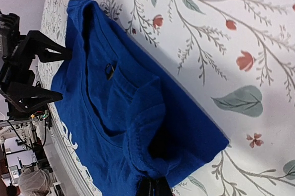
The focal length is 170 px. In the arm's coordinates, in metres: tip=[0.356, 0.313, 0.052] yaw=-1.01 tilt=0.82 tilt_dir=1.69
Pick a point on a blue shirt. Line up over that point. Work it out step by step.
Blue shirt: at (155, 143)
Going straight down, the gripper lands at: (188, 153)
Error right in the image ≈ -0.021 m
Error up in the image ≈ 0.007 m
Image right, in the arm's axes = (cos(yaw), sin(yaw)) = (cos(-1.01), sin(-1.01)) = (0.532, -0.847)
Image up, in the arm's axes = (-sin(yaw), cos(yaw)) = (0.847, 0.532)
Move = error right × image right + error up × image up = -0.021 × (0.532, -0.847) + 0.007 × (0.847, 0.532) = (-0.005, 0.022) m
Target = tip + move = (0.356, 0.313) + (-0.005, 0.022) = (0.351, 0.335) m
Length of the move = √((-0.005)² + 0.022²) = 0.023 m
Lined up before the move (within 0.02 m)? 0.023 ≥ 0.02, so no
